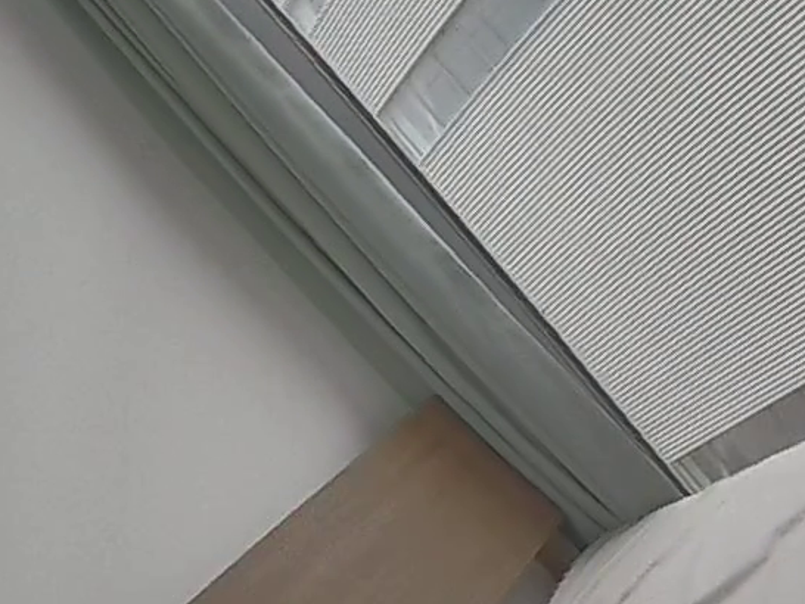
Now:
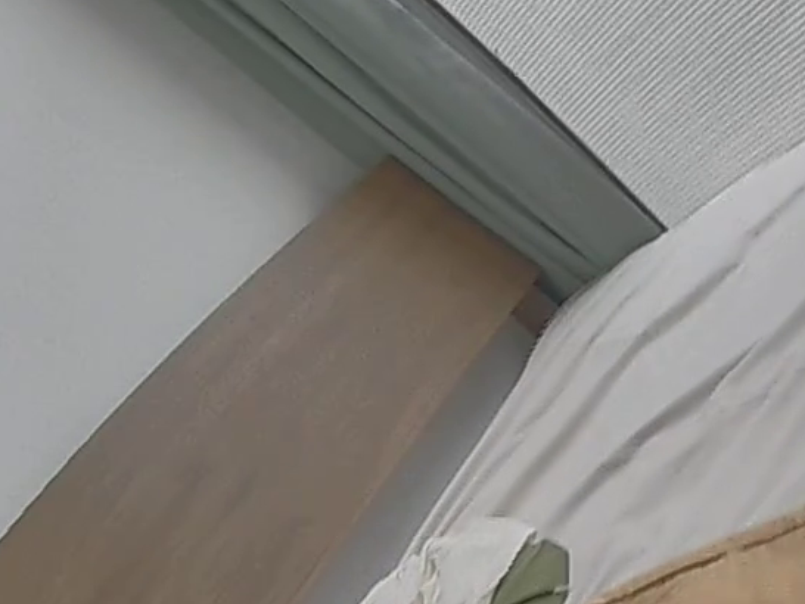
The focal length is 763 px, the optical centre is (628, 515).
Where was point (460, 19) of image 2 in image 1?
[515, 279]
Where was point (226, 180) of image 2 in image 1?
[285, 402]
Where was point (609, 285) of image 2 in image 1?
[632, 543]
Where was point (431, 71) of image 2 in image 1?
[488, 330]
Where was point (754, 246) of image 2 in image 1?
[783, 547]
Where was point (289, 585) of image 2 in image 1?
out of view
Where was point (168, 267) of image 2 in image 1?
[226, 482]
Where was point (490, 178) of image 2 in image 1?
[529, 431]
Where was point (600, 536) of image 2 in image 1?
out of view
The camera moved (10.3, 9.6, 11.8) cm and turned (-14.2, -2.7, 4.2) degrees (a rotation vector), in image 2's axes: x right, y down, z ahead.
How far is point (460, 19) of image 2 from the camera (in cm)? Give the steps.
Same point in image 1: (515, 279)
Lens distortion: too large to triangulate
Depth by eye: about 128.4 cm
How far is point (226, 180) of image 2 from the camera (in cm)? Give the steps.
Same point in image 1: (285, 402)
Lens distortion: too large to triangulate
Depth by eye: about 123.8 cm
